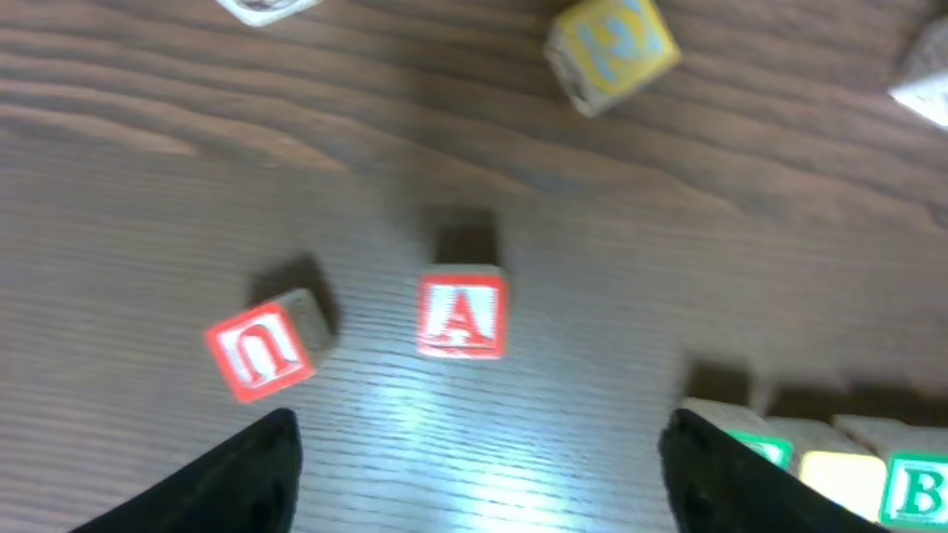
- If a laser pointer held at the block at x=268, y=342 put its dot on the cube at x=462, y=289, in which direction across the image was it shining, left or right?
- right
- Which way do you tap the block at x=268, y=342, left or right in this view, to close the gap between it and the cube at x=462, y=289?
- right
